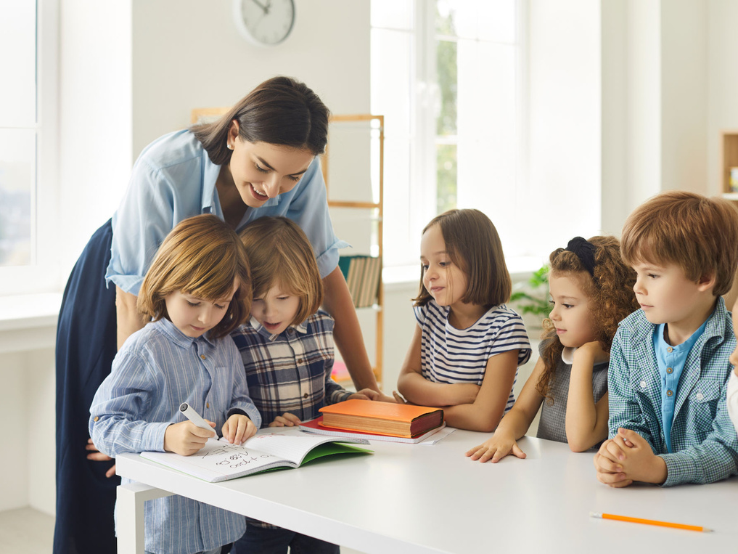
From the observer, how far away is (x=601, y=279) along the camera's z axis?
151 centimetres

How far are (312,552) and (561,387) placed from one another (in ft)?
2.10

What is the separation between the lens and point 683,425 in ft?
4.31

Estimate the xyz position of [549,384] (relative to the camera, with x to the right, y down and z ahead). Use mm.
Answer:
(364, 217, 1625)

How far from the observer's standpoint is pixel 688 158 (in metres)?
4.86

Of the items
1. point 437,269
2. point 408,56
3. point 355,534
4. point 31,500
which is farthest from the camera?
point 408,56

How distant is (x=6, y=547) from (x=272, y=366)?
175 centimetres

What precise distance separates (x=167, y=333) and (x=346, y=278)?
1971mm

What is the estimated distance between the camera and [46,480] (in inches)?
124

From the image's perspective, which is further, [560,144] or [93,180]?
[560,144]

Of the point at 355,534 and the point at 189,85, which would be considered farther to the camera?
the point at 189,85

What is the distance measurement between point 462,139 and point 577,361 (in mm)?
3773

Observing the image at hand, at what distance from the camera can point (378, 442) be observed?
1.50m

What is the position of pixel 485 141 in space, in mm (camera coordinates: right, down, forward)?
(755, -877, 5203)

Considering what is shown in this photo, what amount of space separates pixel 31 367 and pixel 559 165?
11.0 feet

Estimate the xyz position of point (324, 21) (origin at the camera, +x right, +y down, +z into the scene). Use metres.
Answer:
(-0.21, -1.19, 3.74)

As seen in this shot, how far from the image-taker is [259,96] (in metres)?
1.60

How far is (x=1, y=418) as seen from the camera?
3.15 meters

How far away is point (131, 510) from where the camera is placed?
132 centimetres

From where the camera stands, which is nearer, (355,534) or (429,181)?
(355,534)

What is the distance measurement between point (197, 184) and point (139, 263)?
21 cm

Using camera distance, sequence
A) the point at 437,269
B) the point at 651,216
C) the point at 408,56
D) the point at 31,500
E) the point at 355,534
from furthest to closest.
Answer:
the point at 408,56 > the point at 31,500 > the point at 437,269 > the point at 651,216 > the point at 355,534

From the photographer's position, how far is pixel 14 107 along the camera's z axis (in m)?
3.24
